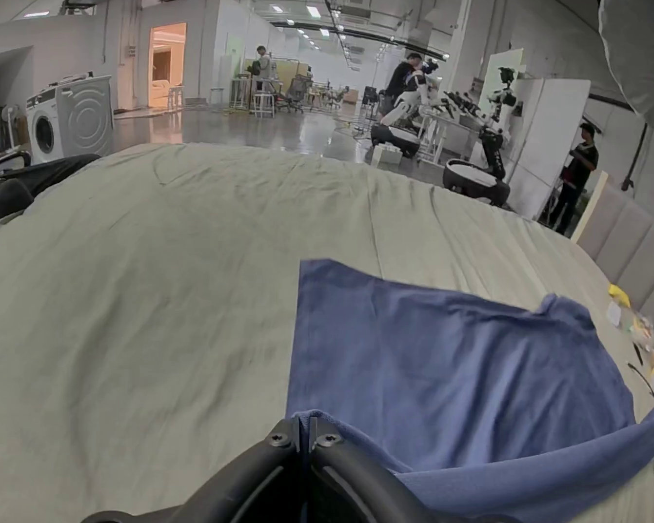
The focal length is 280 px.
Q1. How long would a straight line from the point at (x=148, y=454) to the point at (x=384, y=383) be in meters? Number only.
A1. 0.230

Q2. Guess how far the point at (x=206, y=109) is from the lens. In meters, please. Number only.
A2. 5.226

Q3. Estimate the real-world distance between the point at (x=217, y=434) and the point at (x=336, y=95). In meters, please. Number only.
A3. 7.019

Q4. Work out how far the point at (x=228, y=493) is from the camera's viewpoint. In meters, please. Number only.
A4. 0.051

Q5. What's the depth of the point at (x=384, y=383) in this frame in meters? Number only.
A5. 0.259

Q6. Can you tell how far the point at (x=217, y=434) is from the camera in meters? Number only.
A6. 0.185

